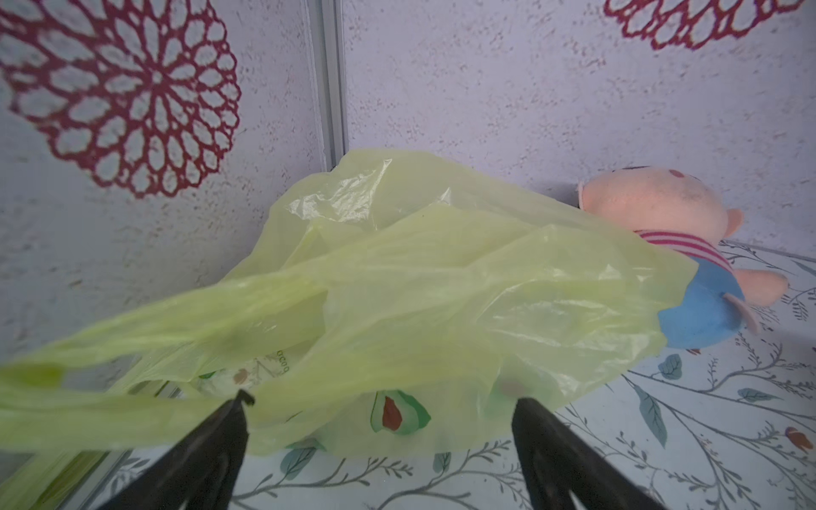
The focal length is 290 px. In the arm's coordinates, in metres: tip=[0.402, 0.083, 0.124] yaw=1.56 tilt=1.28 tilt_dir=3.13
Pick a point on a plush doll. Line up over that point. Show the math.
Plush doll: pixel (653, 200)
Going straight down, the gripper lands at: (389, 487)
Gap right in the image ≈ 0.211 m
Gap up in the image ≈ 0.157 m
Image right, in the arm's axes = (cos(yaw), sin(yaw)) = (cos(1.56), sin(1.56)) = (0.011, 1.000)
Image up, in the arm's axes = (-sin(yaw), cos(yaw)) = (-1.000, 0.011)
Move = gap right · image right + gap up · image up = 0.211 · (0.011, 1.000) + 0.157 · (-1.000, 0.011) = (-0.155, 0.213) m
Goal = tip + move = (0.402, 0.083) + (-0.155, 0.213) = (0.247, 0.296) m
Distance to move = √((-0.155)² + 0.213²) = 0.263 m
Lined up to begin with (within 0.02 m)? 0.263 ≥ 0.02, so no
